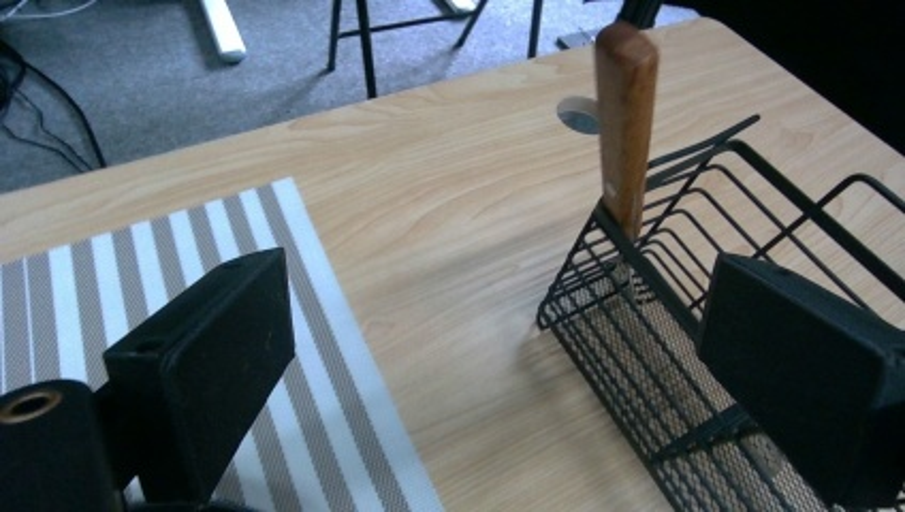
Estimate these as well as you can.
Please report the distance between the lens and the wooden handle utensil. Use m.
0.108 meters.
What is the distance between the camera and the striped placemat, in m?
0.238 meters.
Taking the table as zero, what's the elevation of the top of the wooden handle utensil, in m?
0.198 meters.
